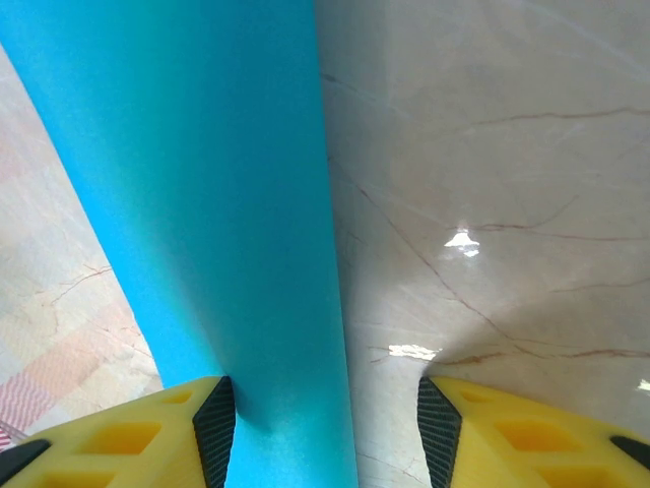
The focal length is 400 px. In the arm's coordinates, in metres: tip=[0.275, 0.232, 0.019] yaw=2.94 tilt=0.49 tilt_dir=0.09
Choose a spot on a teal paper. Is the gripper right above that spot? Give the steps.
Teal paper: at (179, 107)
Going straight down, the gripper lands at: (327, 394)
Error right in the picture ~ -0.025 m
Error up in the picture ~ 0.064 m
Picture right, in the arm's axes = (cos(yaw), sin(yaw)) = (cos(2.94), sin(2.94)) = (-0.980, 0.200)
Picture up, in the arm's axes = (-sin(yaw), cos(yaw)) = (-0.200, -0.980)
Move = error right * picture right + error up * picture up = -0.025 * (-0.980, 0.200) + 0.064 * (-0.200, -0.980) = (0.012, -0.068) m
New position = tip + move = (0.275, 0.232) + (0.012, -0.068) = (0.287, 0.164) m
Distance to move = sqrt(0.012**2 + (-0.068)**2) = 0.069 m
Lined up (within 0.02 m)? 0.069 >= 0.02, so no
